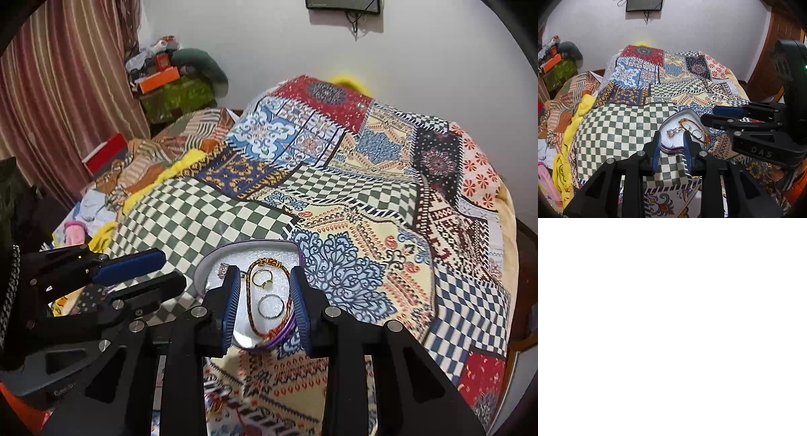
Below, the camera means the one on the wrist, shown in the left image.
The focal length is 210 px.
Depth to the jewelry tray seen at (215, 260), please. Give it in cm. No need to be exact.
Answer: 19 centimetres.
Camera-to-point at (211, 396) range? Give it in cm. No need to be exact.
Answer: 12 centimetres.
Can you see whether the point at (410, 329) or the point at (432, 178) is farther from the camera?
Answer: The point at (432, 178).
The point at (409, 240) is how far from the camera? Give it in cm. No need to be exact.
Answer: 19 centimetres.
